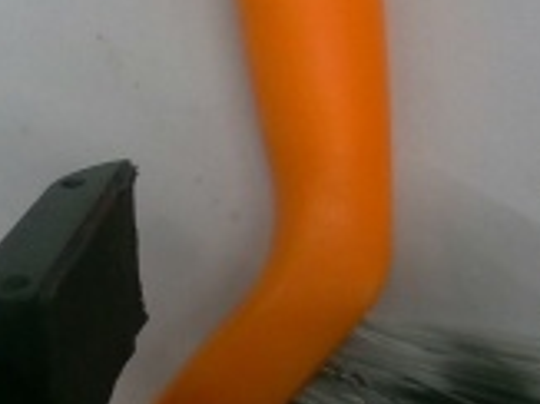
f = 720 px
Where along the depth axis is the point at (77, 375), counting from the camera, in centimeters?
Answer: Maybe 7.6 centimeters.
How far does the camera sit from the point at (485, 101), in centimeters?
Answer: About 12.7 centimeters from the camera.
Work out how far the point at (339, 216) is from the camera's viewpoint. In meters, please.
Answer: I'd say 0.111 meters.
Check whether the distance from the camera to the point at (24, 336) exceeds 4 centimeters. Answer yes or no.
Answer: yes
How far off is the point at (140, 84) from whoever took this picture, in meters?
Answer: About 0.131 meters.
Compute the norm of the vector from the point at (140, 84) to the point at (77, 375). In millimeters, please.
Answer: approx 68 millimeters
